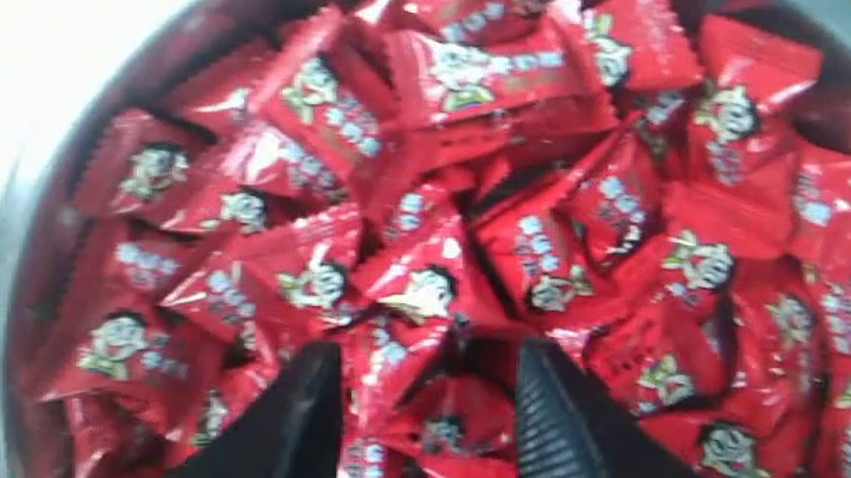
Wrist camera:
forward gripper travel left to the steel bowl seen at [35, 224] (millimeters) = 48
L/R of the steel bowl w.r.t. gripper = left
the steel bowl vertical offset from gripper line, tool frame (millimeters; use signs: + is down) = -11
